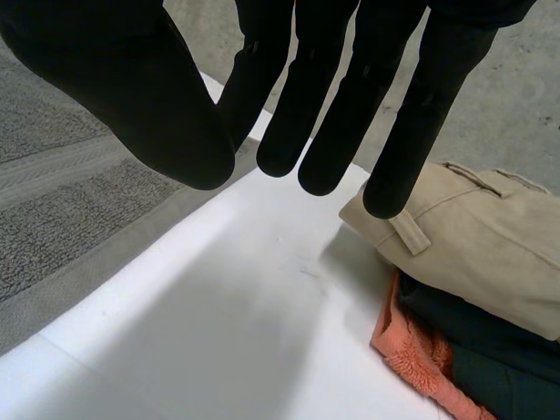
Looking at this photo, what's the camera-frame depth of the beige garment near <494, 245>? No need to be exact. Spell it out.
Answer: Twenty-two centimetres
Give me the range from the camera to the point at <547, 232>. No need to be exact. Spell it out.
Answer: Twenty-two centimetres
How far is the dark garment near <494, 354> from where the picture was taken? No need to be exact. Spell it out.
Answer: Twenty-four centimetres
